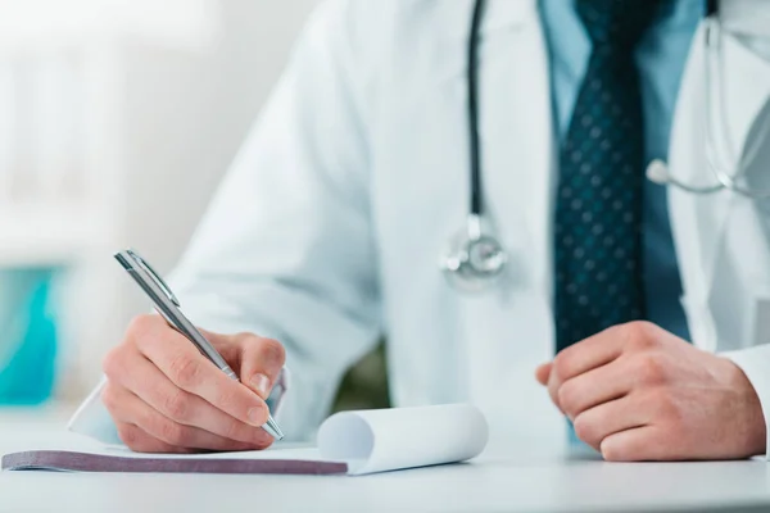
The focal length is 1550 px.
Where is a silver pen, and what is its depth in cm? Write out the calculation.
Position in the image: (179, 317)
Edges: (122, 252), (281, 437)
Size in the image = √((281 - 122)² + (437 - 252)²) = 244 px
True size ≈ 12.7 cm
Depth = focal length · true size / size in the image = 1550 · 12.7 / 244 = 80.7 cm
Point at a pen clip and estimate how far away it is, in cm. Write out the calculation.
Position in the image: (154, 276)
Edges: (128, 249), (180, 307)
Size in the image = √((180 - 128)² + (307 - 249)²) = 78 px
True size ≈ 3.9 cm
Depth = focal length · true size / size in the image = 1550 · 3.9 / 78 = 77.5 cm
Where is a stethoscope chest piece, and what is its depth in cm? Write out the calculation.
Position in the image: (474, 259)
Edges: (465, 291), (478, 219)
Size in the image = √((478 - 465)² + (291 - 219)²) = 73 px
True size ≈ 5.5 cm
Depth = focal length · true size / size in the image = 1550 · 5.5 / 73 = 116.8 cm
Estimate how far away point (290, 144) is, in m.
1.315
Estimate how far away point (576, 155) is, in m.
1.172
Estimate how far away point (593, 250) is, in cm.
115.0
